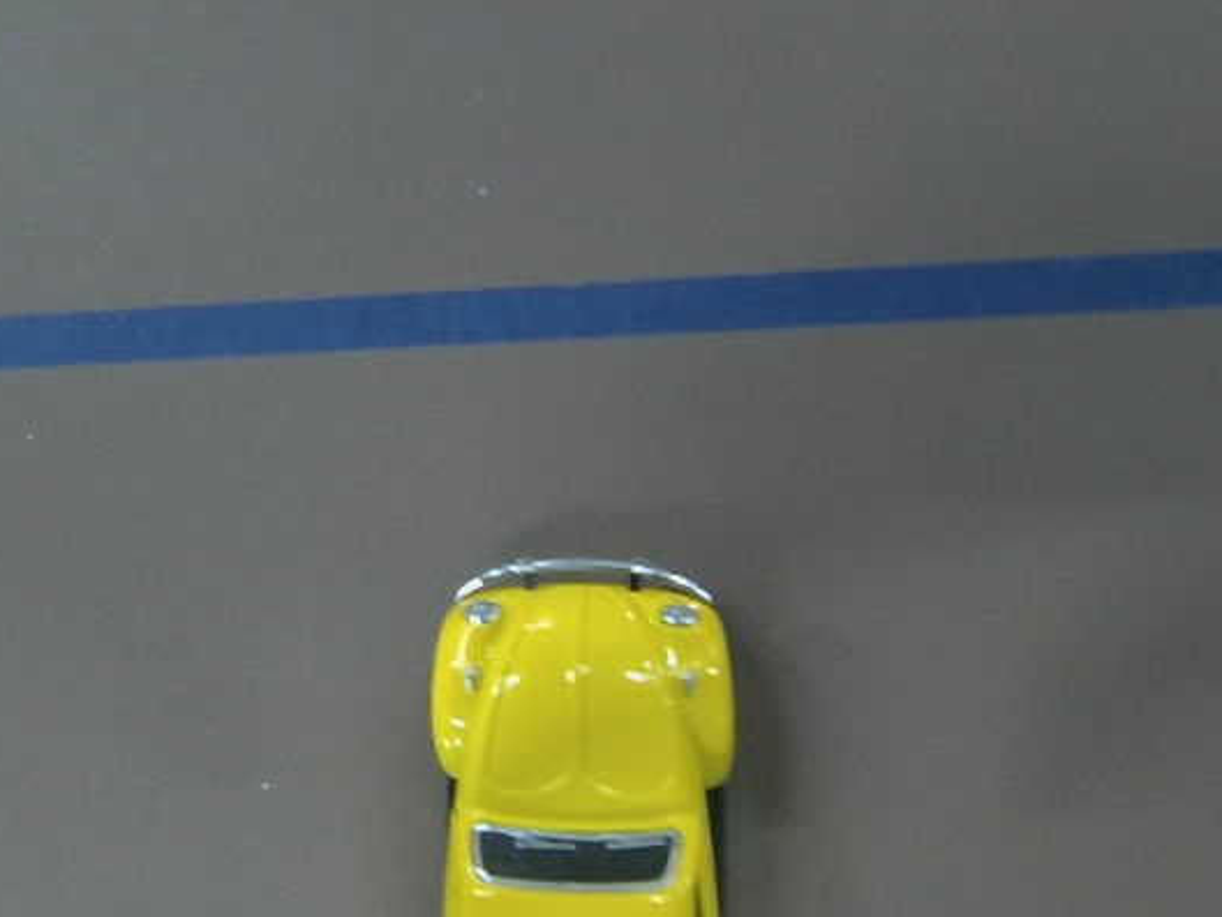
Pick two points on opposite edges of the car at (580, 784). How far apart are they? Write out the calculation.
True span ≈ 4.3 cm
Endpoints: (449, 784), (721, 784)
Span in pixels = 721 − 449 = 272 px
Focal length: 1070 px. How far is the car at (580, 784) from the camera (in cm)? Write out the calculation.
Depth = focal length × true span / span in pixels = 1070 × 4.3 / 272 = 16.9 cm
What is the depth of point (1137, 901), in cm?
17.9
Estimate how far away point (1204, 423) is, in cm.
18.3
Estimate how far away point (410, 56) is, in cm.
19.8
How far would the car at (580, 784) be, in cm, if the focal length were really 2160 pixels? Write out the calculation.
Depth = focal length × true span / span in pixels = 2160 × 4.3 / 272 = 34.1 cm
